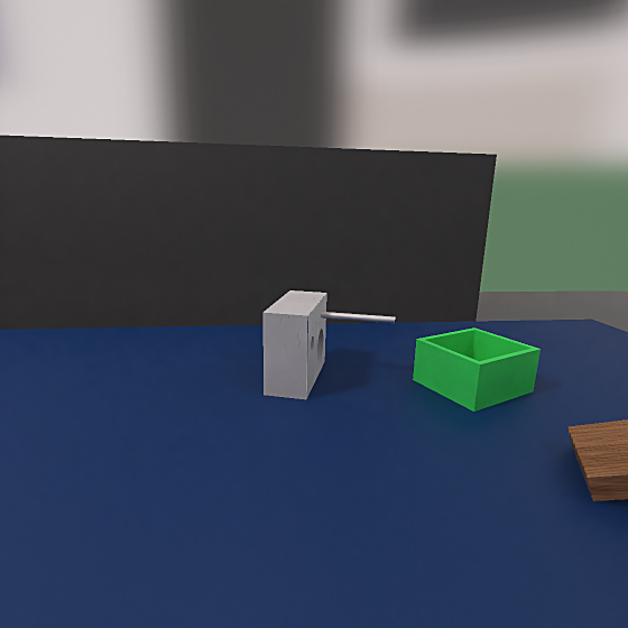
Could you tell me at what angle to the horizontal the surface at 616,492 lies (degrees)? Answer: 90
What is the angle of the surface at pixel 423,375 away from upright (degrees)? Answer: 0
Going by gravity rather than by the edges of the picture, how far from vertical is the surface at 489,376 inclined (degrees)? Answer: 0
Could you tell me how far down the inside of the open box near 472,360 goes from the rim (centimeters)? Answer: 3.3
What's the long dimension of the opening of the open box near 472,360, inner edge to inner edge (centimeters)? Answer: 6.3
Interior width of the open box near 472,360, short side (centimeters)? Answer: 5.6
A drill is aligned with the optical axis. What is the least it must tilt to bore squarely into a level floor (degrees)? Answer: 75
